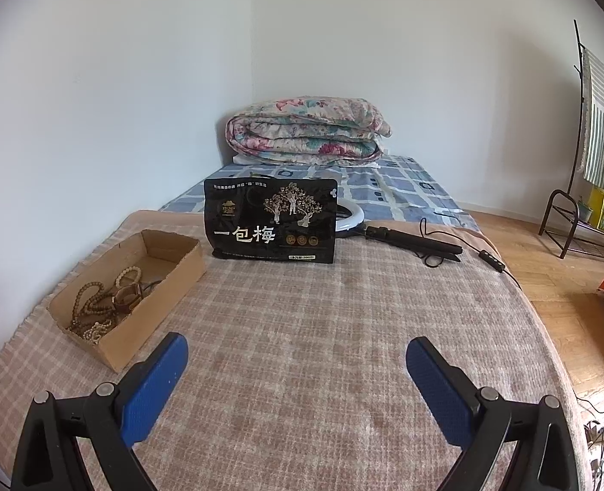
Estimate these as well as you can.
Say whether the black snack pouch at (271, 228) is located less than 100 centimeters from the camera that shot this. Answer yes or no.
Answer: Yes
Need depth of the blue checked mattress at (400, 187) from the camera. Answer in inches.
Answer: 36.8 inches
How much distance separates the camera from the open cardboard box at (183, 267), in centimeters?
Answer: 37.2 centimeters
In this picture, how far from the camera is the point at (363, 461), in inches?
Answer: 7.2 inches
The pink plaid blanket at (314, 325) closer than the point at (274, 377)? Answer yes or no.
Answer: No
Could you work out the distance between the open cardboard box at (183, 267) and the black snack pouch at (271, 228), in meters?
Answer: 0.165 meters
